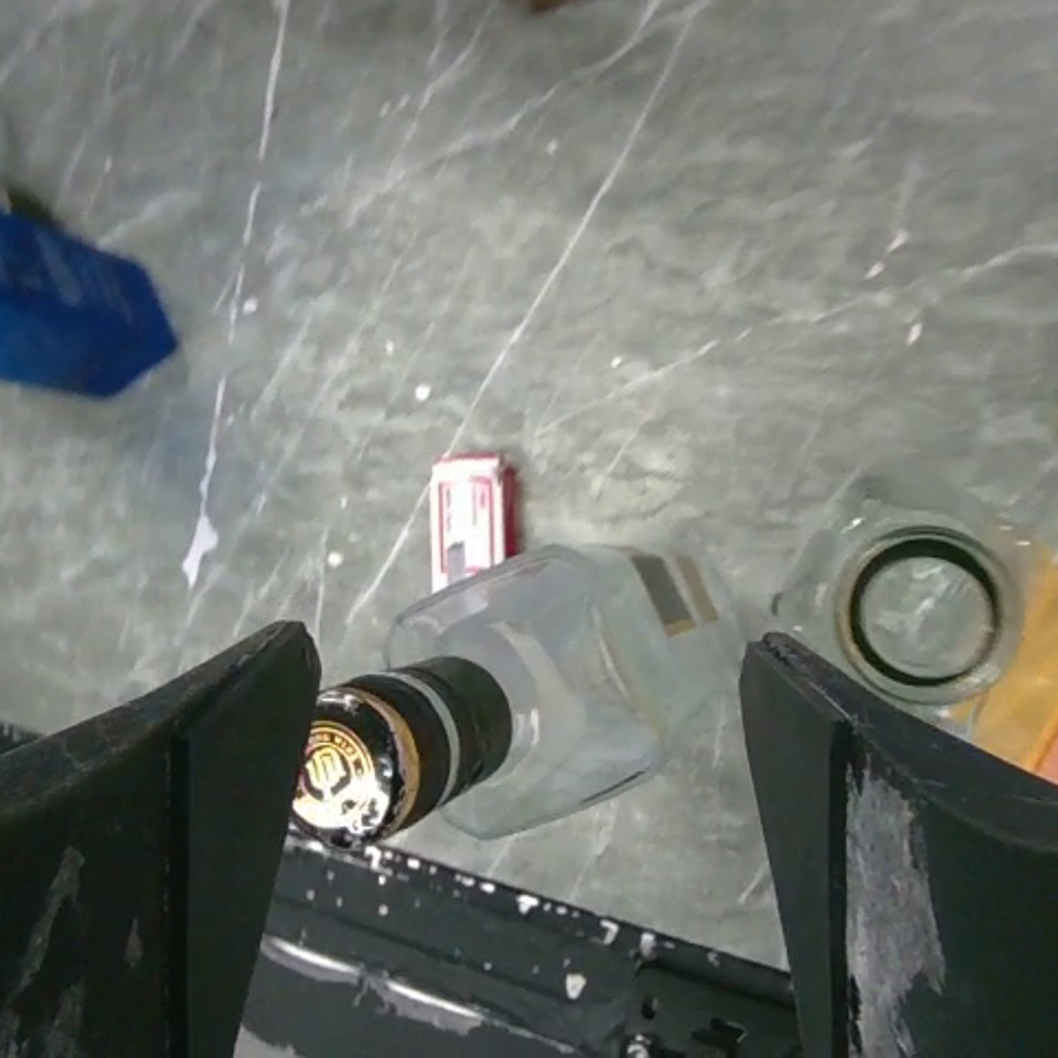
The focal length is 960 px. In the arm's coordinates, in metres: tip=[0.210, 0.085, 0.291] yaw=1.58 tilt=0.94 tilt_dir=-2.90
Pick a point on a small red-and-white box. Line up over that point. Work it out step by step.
Small red-and-white box: at (474, 483)
Where the gripper would land: (750, 589)
Error right in the image ≈ -0.124 m
Error up in the image ≈ 0.049 m
Image right, in the arm's axes = (cos(yaw), sin(yaw)) = (cos(1.58), sin(1.58)) = (-0.009, 1.000)
Image up, in the arm's axes = (-sin(yaw), cos(yaw)) = (-1.000, -0.009)
Move = error right × image right + error up × image up = -0.124 × (-0.009, 1.000) + 0.049 × (-1.000, -0.009) = (-0.048, -0.124) m
Target = tip + move = (0.210, 0.085) + (-0.048, -0.124) = (0.162, -0.039) m
Distance to move = √((-0.048)² + (-0.124)²) = 0.133 m
Lined up before the move (within 0.02 m)? 0.133 ≥ 0.02, so no
